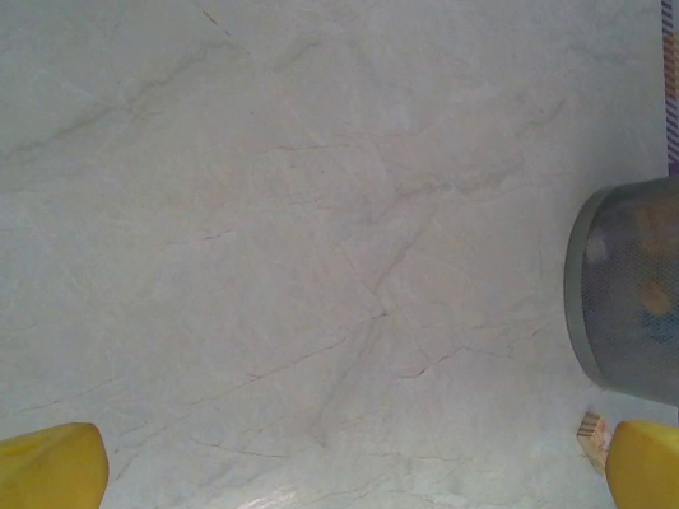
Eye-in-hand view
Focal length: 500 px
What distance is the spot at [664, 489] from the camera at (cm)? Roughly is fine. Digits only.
8
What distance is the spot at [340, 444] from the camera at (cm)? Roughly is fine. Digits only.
30
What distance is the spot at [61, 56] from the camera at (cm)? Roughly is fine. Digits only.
22
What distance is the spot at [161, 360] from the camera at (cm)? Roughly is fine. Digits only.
24
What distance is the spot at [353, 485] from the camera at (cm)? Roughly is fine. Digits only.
31
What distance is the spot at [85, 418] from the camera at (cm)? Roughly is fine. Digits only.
22
